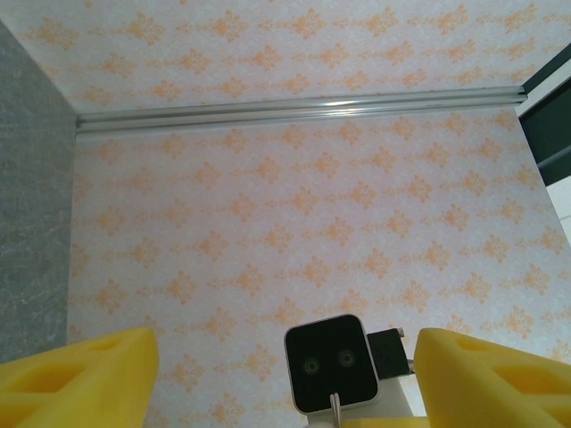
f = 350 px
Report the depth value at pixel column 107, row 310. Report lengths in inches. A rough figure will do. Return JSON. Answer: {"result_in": 24}
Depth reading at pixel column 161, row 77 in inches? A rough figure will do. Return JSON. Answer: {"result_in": 24}
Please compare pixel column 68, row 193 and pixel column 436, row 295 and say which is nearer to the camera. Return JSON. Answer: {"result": "pixel column 68, row 193"}
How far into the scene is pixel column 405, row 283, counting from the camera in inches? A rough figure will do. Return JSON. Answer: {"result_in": 26}
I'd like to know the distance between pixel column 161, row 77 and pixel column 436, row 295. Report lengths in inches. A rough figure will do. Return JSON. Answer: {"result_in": 25}
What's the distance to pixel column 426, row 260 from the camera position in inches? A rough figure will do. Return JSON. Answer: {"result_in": 27}
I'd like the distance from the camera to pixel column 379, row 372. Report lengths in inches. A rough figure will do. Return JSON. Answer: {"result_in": 7}
